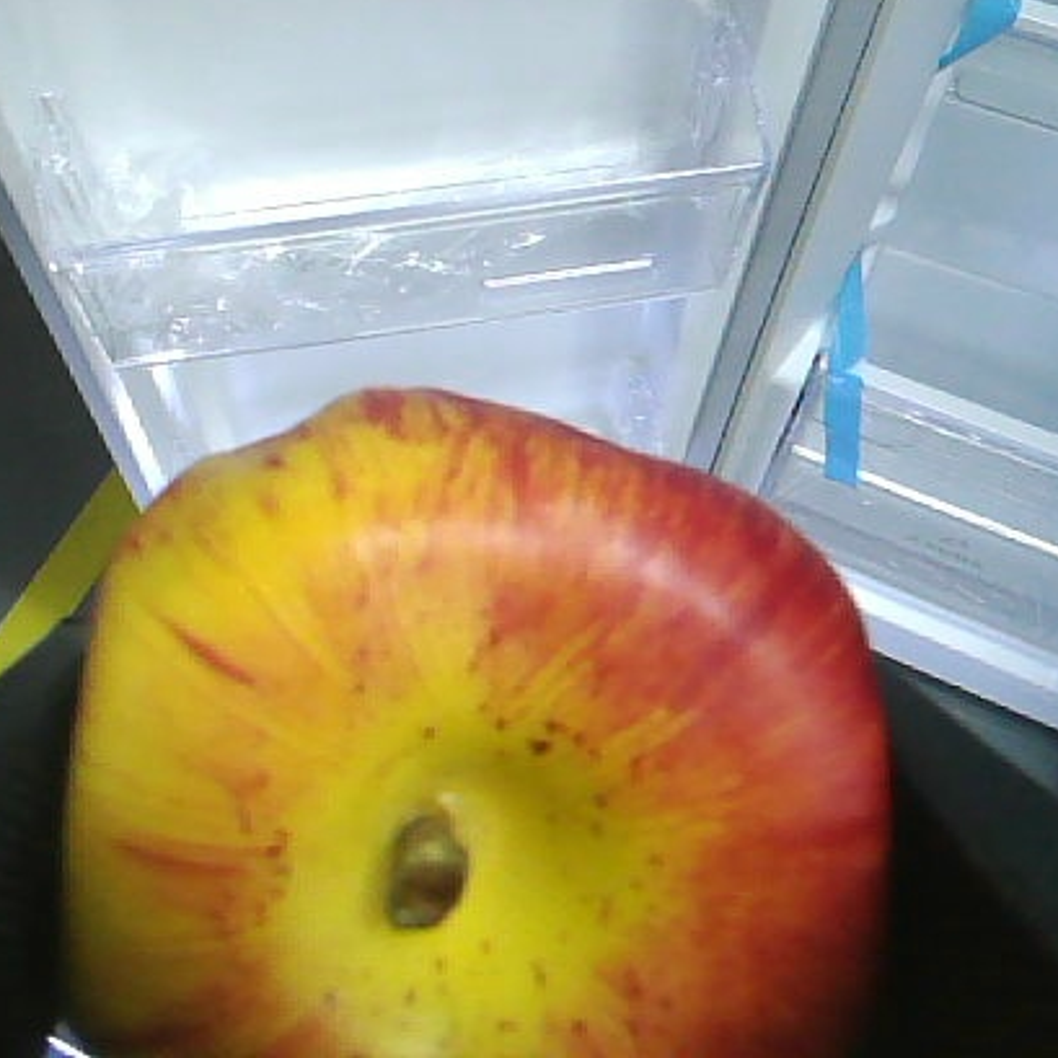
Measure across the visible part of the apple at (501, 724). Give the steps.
True span ≈ 6.0 cm
Edges: (78, 724), (883, 724)
Span in the image = 883 - 78 = 805 px
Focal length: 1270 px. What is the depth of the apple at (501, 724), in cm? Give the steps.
Depth = focal length × true span / span in the image = 1270 × 6.0 / 805 = 9.5 cm
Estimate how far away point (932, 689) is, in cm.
115.5
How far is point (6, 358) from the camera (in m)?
1.373
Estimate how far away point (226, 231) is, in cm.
47.7
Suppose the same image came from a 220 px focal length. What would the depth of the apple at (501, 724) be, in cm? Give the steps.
Depth = focal length × true span / span in the image = 220 × 6.0 / 805 = 1.6 cm
